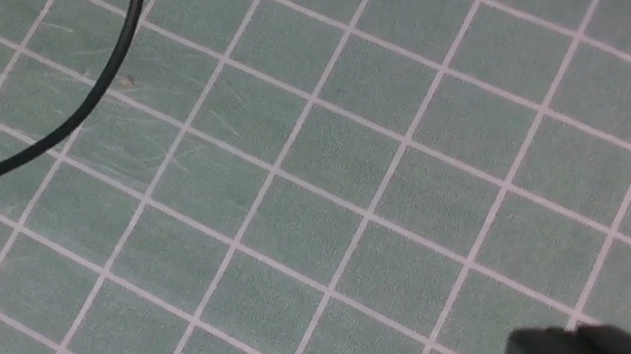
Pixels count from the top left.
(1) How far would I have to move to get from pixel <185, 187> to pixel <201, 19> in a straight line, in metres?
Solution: Best guess: 0.09 metres.
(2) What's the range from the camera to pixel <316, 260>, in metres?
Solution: 0.40 metres, roughly.
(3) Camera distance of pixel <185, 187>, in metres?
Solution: Estimated at 0.41 metres.
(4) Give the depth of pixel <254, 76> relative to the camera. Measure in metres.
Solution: Around 0.43 metres.
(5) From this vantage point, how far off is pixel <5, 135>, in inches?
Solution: The camera is 17 inches from pixel <5, 135>.
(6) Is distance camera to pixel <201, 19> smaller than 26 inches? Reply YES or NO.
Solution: YES
